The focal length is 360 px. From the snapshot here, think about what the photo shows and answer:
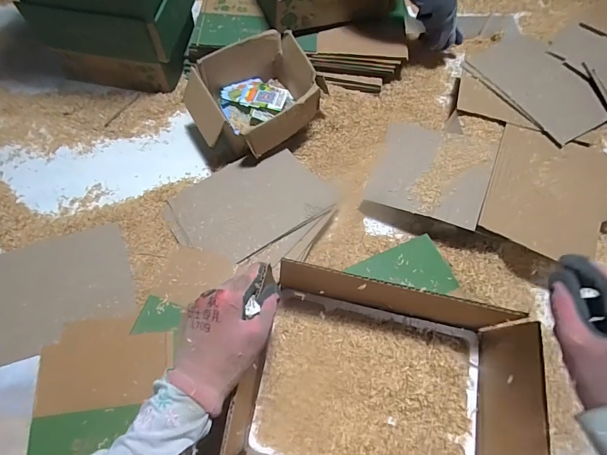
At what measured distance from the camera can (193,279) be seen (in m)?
0.56

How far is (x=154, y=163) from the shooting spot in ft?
2.26

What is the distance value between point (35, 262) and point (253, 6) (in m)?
0.66

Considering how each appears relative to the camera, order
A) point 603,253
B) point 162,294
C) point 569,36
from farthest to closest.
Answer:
point 569,36 > point 603,253 > point 162,294

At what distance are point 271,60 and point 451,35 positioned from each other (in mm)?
379

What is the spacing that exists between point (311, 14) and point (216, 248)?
0.49 m

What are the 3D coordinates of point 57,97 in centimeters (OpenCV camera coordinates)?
(-51.2, -27.0, 71.1)

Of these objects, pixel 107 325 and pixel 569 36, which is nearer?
pixel 107 325

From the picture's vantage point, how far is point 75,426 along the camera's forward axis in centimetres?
45.0

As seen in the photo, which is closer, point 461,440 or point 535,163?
point 461,440

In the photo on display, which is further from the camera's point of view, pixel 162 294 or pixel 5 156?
pixel 5 156

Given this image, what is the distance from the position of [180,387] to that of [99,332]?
13.19 inches

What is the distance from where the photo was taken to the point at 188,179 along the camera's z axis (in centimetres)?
67.9

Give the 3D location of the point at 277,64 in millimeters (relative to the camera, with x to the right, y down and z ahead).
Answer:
(-54, -323, 715)

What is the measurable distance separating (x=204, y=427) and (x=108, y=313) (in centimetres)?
37.0

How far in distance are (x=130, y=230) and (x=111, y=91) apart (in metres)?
0.34

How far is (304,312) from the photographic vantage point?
44.6 centimetres

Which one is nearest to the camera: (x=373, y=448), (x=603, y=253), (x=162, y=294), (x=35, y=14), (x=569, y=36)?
(x=373, y=448)

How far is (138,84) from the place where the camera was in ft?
2.38

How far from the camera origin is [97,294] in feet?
1.86

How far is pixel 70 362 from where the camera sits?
48.7 cm

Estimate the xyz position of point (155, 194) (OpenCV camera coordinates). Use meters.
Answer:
(-0.274, -0.061, 0.647)

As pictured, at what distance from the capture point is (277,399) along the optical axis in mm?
407
